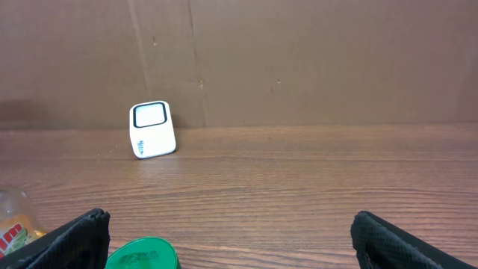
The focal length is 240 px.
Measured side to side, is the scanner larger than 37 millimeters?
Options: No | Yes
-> Yes
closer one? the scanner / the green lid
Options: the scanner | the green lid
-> the green lid
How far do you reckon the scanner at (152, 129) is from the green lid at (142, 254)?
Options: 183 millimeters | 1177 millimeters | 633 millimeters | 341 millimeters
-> 341 millimeters
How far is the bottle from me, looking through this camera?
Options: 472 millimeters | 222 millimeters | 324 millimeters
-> 222 millimeters
